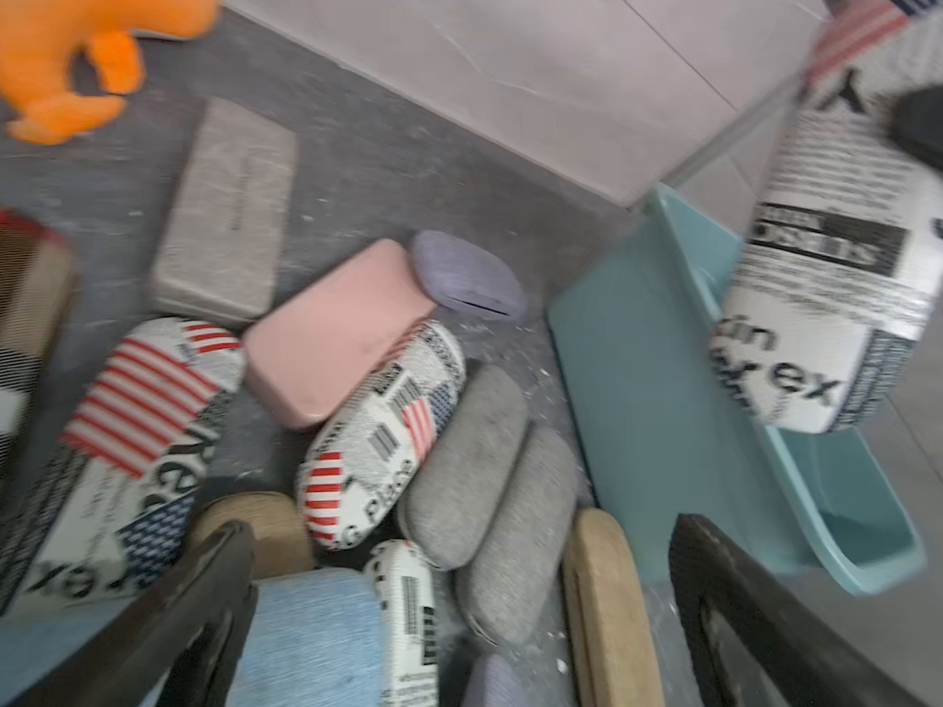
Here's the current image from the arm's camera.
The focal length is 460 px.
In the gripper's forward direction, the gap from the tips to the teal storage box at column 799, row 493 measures 14 cm.
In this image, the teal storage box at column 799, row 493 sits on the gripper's right.
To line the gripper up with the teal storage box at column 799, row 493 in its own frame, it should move 20 cm right and 14 cm down.
